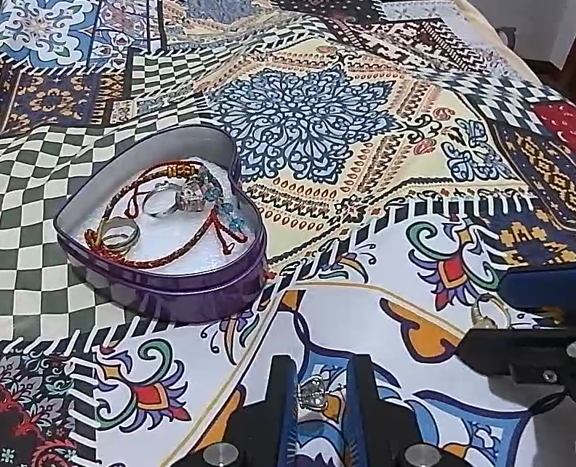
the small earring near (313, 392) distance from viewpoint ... 14.9 centimetres
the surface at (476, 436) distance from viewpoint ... 12.6 centimetres
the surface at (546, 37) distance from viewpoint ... 178.8 centimetres
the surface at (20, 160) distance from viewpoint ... 25.8 centimetres
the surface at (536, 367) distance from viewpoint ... 12.3 centimetres
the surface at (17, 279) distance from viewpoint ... 20.3 centimetres
